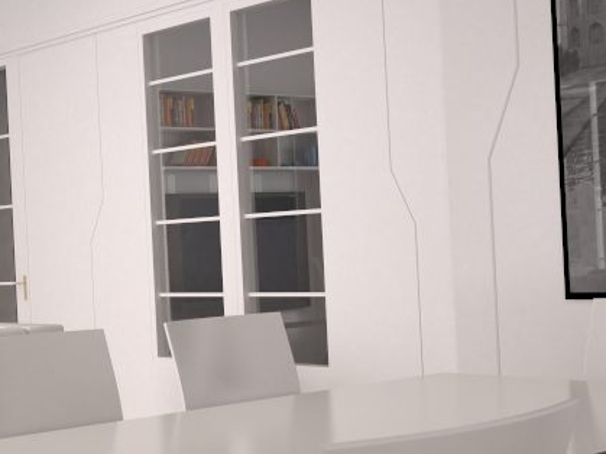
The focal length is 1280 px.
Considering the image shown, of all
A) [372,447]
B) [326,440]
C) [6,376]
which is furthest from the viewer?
[6,376]

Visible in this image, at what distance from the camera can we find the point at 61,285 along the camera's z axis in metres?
7.93

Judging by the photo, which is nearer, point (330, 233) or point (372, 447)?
point (372, 447)

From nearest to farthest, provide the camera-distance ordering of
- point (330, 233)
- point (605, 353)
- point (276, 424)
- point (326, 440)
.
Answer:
point (326, 440), point (276, 424), point (605, 353), point (330, 233)

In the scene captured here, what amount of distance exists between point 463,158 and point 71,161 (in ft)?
10.4

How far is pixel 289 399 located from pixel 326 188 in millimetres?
2838

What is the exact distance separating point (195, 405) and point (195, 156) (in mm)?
3353

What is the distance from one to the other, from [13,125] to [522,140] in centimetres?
412

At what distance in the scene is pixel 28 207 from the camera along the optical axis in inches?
322

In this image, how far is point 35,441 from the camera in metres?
2.88

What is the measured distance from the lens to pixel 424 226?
19.1 ft

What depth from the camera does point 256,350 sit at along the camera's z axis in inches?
160

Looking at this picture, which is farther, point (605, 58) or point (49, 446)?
point (605, 58)

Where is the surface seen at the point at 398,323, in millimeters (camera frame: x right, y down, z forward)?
(432, 441, 5945)

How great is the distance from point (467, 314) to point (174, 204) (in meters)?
2.28

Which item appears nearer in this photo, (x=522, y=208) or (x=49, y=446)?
(x=49, y=446)

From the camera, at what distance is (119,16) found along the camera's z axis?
739 cm

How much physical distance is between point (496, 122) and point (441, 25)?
0.51 meters

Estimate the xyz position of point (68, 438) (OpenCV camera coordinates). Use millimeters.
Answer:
(-538, 488, 2909)

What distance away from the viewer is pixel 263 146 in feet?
21.7

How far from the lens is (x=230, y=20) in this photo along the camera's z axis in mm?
6723

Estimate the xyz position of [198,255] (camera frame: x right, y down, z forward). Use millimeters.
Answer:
(-573, 155, 7026)

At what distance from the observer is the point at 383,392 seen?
359cm
